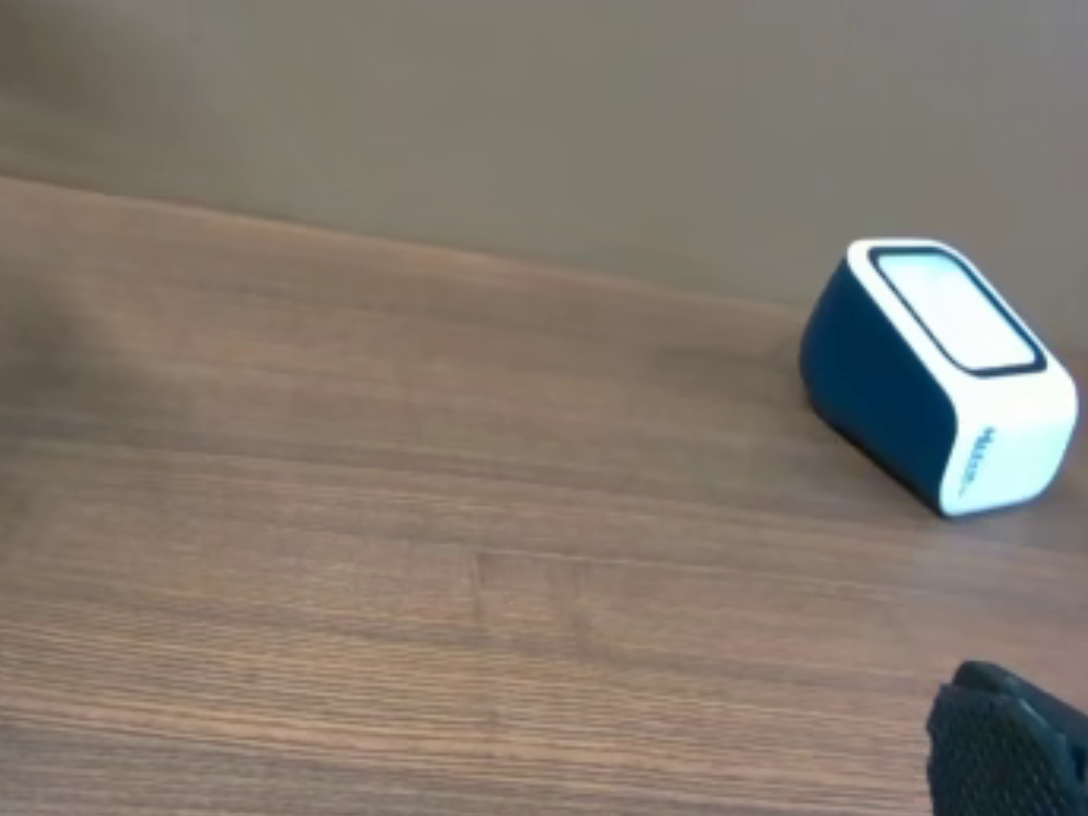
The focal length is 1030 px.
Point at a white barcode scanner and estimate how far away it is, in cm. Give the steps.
Position in the image: (937, 381)
Endpoints: (827, 284), (1056, 470)
Size in the image = sqrt((1056 - 827)**2 + (470 - 284)**2) = 295 px
Physical size ~ 13.4 cm
Depth = focal length * physical size / size in the image = 1030 * 13.4 / 295 = 46.8 cm
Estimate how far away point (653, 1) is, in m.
0.562
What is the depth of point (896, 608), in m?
0.404
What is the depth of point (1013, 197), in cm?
62.9
